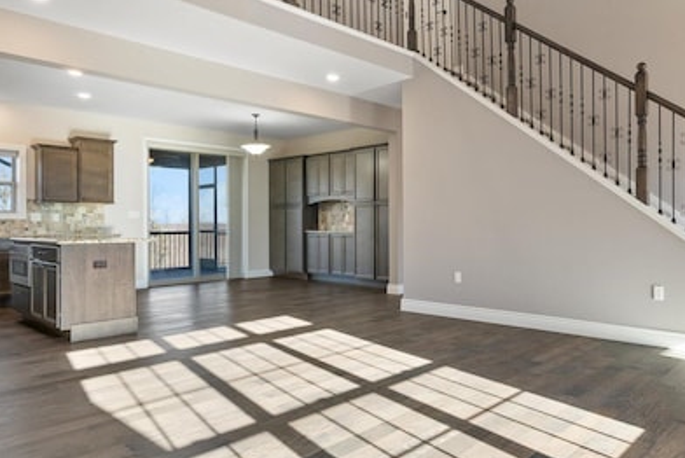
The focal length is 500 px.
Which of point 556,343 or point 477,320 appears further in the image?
point 477,320

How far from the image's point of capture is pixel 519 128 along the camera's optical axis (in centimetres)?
479

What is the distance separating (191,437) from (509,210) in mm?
3577

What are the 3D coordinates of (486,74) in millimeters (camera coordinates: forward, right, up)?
(6435, 1954, 2071)

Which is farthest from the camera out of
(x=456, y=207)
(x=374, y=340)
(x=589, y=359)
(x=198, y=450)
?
(x=456, y=207)

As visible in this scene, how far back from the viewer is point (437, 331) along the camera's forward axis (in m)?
4.77

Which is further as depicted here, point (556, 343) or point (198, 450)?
point (556, 343)

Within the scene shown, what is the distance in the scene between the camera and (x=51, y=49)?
4450 mm

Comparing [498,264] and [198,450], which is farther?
[498,264]

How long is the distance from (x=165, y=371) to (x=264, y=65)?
3.24 meters

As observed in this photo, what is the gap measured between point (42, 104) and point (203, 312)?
381cm

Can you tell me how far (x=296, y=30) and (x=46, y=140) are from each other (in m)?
4.78

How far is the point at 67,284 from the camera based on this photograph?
4894 millimetres

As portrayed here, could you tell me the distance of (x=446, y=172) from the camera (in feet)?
18.1

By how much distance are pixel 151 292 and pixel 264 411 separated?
18.8 ft

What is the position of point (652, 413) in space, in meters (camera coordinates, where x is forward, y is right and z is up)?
(2.56, 1.71, -1.01)

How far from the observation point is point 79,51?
459 cm

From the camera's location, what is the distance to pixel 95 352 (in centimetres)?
443

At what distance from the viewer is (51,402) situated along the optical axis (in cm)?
321

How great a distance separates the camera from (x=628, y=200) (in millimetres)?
4028

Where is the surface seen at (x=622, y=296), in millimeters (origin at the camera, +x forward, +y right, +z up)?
(4084, 2458, -587)

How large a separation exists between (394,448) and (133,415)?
59.1 inches

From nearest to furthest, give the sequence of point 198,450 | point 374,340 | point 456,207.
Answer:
point 198,450 < point 374,340 < point 456,207
